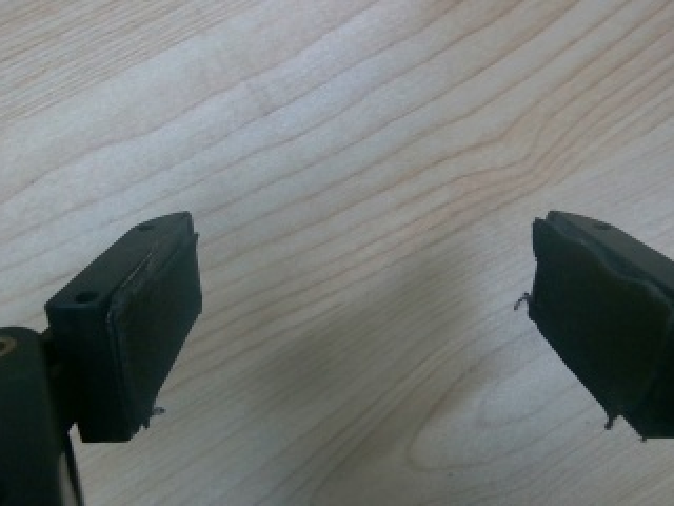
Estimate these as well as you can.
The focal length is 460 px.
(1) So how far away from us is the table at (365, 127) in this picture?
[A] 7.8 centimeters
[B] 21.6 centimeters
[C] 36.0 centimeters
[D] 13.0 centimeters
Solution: D
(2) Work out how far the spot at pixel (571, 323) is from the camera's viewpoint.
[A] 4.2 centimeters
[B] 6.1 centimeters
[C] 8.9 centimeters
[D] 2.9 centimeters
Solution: C
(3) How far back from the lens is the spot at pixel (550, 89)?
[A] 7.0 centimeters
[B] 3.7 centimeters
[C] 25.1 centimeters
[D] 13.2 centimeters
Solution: D
